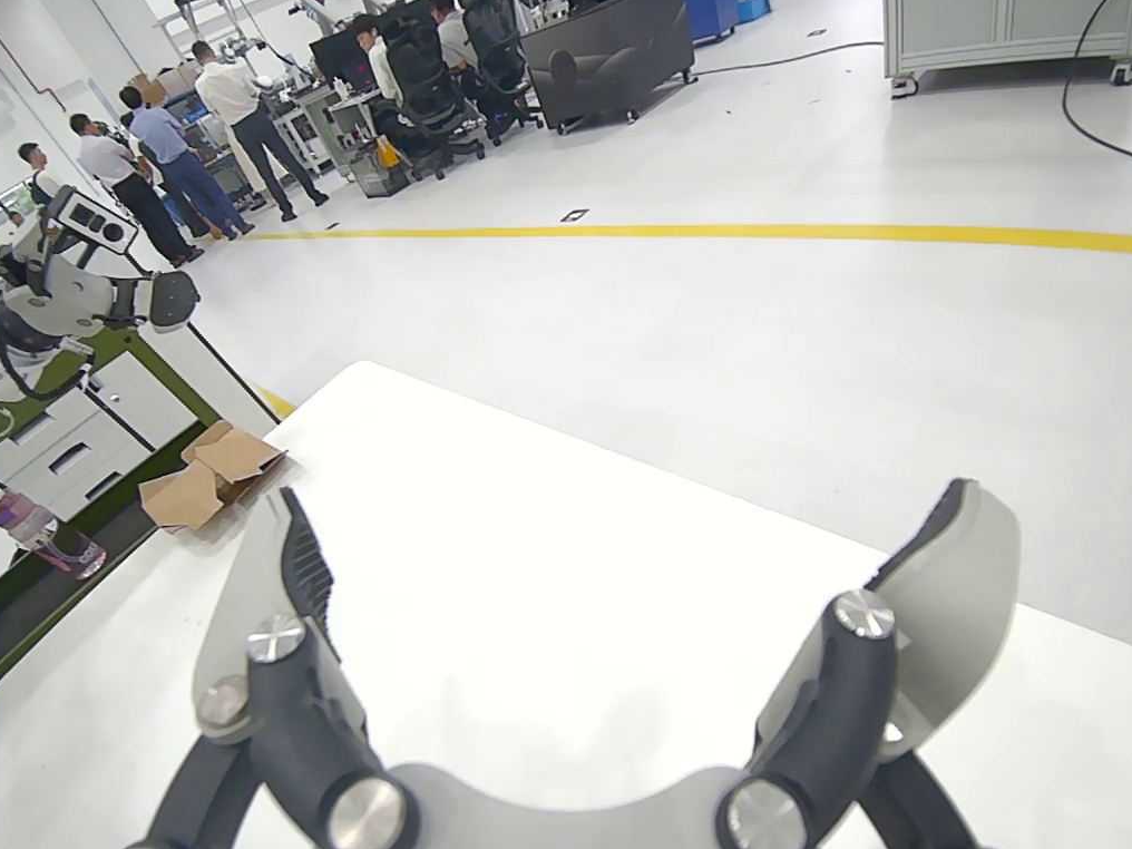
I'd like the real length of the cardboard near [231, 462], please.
0.140 meters
